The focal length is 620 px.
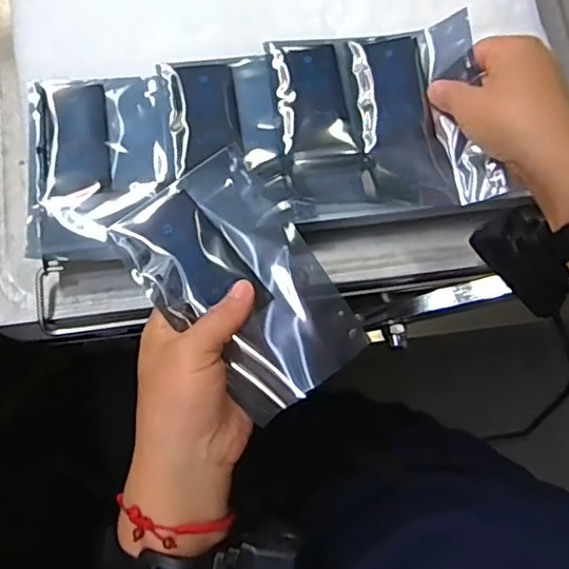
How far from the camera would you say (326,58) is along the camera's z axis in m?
0.475

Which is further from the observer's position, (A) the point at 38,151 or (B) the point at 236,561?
(A) the point at 38,151

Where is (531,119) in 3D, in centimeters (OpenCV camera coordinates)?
(14.5, -9.7, 37.6)

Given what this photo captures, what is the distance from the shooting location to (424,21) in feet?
1.606

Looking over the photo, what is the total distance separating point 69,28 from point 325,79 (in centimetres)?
19.8

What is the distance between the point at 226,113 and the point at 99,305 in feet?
0.558

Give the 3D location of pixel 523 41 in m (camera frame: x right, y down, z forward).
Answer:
(0.151, -0.154, 0.405)

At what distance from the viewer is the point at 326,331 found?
1.244 ft

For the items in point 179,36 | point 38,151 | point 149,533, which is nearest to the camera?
point 149,533

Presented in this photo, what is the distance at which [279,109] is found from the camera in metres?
0.458

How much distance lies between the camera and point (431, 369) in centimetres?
102.4

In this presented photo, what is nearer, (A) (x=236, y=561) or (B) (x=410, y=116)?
(A) (x=236, y=561)

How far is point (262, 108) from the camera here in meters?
0.460

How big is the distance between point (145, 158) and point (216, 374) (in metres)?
0.185

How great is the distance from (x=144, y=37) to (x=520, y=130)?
0.278 meters

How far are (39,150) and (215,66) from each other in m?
0.145

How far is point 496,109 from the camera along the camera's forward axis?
0.391m

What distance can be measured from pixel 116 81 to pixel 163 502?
30.4 cm

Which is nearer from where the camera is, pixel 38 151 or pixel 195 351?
pixel 195 351

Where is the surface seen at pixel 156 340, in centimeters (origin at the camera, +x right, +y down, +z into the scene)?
(-7.2, 3.2, 34.0)

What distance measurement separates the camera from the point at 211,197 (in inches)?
14.54

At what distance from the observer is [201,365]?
31.7cm

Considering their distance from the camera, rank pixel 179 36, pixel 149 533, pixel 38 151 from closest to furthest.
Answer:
pixel 149 533 → pixel 38 151 → pixel 179 36
